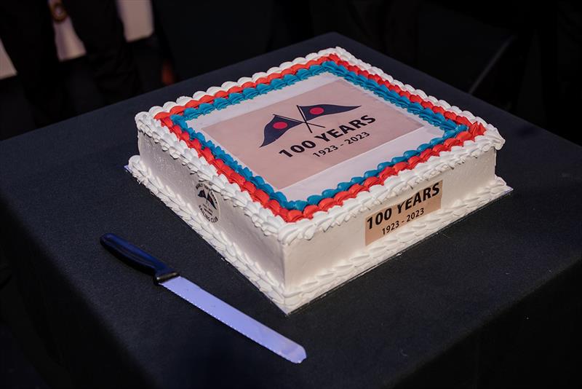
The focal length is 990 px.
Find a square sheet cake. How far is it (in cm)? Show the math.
Location: (314, 170)
Endpoints: (134, 173), (495, 164)
Apparent span = √((495 - 134)² + (173 - 164)²) = 361 px
Physical span ≈ 46.1 cm
Depth = focal length · physical span / apparent span = 990 · 46.1 / 361 = 126.4 cm
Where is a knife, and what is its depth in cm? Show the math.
Location: (203, 299)
Endpoints: (101, 237), (302, 359)
Apparent span = √((302 - 101)² + (359 - 237)²) = 235 px
Physical span ≈ 27.6 cm
Depth = focal length · physical span / apparent span = 990 · 27.6 / 235 = 116.3 cm
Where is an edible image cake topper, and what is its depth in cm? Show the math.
Location: (311, 135)
Endpoints: (197, 128), (420, 122)
Apparent span = √((420 - 197)² + (128 - 122)²) = 223 px
Physical span ≈ 29.3 cm
Depth = focal length · physical span / apparent span = 990 · 29.3 / 223 = 130.1 cm
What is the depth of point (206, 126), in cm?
132.3
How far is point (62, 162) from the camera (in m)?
1.430
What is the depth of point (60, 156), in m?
1.444
